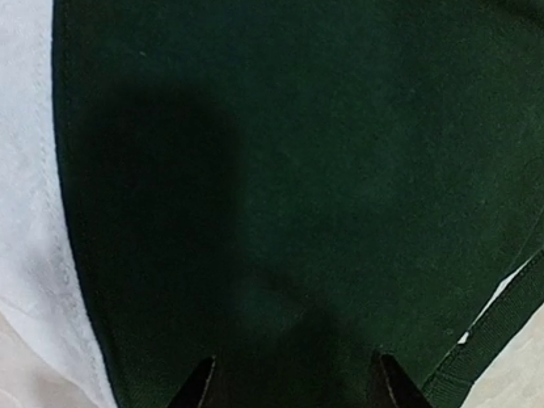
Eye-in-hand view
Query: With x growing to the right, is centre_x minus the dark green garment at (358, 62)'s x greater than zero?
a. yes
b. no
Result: b.
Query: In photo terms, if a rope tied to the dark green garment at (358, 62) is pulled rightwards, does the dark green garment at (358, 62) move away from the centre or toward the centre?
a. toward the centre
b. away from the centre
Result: b.
